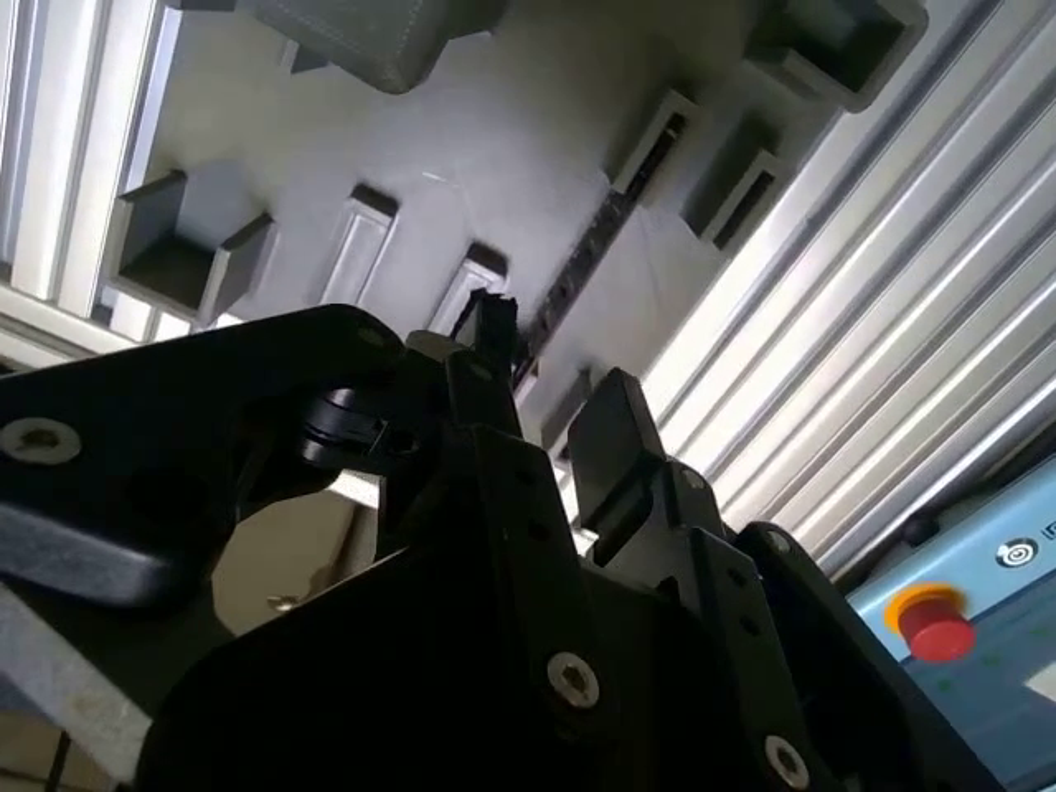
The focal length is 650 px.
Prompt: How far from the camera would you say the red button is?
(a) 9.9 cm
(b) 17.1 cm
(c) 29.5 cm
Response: (c)

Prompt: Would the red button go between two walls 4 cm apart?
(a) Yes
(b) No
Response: (a)

